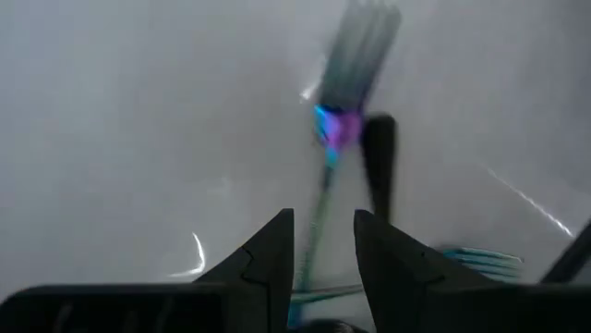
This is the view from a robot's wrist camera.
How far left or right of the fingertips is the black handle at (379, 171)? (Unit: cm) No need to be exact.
3 cm to the right
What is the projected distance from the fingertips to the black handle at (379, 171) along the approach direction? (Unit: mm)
58 mm
